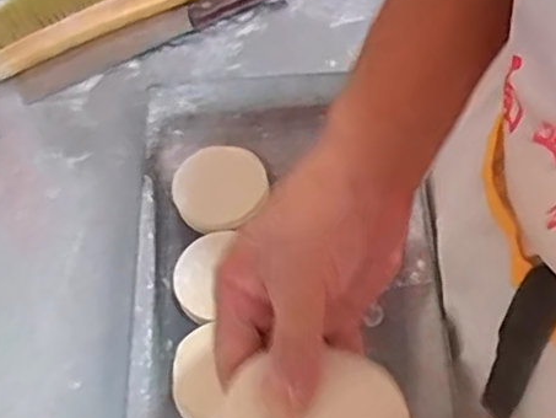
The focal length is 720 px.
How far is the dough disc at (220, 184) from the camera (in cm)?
69.2
